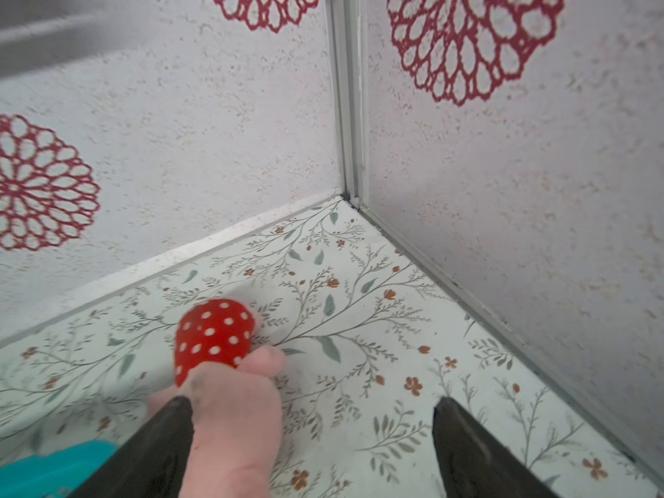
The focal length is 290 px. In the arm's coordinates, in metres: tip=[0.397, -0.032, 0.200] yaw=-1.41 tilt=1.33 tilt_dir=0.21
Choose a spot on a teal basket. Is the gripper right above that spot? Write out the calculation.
Teal basket: pixel (23, 487)
Spot straight below the gripper: below the image
Offset right in the image: about -0.195 m
Offset up in the image: about 0.006 m
Image right, in the arm's axes = (cos(yaw), sin(yaw)) = (cos(-1.41), sin(-1.41)) = (0.160, -0.987)
Image up, in the arm's axes = (-sin(yaw), cos(yaw)) = (0.987, 0.160)
Move = offset right * image right + offset up * image up = -0.195 * (0.160, -0.987) + 0.006 * (0.987, 0.160) = (-0.025, 0.193) m
Target = tip + move = (0.397, -0.032) + (-0.025, 0.193) = (0.372, 0.161) m
Length of the move = sqrt((-0.025)^2 + 0.193^2) = 0.195 m
Lined up (within 0.02 m)? 0.195 >= 0.02, so no
